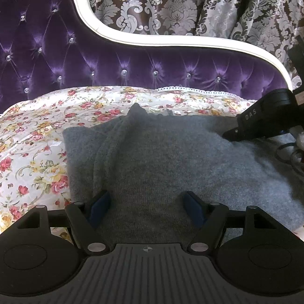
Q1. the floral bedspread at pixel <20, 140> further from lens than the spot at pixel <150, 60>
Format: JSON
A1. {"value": false}

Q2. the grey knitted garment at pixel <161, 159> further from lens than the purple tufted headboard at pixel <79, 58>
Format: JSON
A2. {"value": false}

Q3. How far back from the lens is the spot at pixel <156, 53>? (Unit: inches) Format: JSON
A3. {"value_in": 16.8}

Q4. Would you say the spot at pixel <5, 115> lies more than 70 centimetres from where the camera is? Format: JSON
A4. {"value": false}

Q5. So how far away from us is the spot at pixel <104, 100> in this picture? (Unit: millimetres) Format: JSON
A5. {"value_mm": 336}

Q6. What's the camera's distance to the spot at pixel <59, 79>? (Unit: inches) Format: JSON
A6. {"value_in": 15.6}

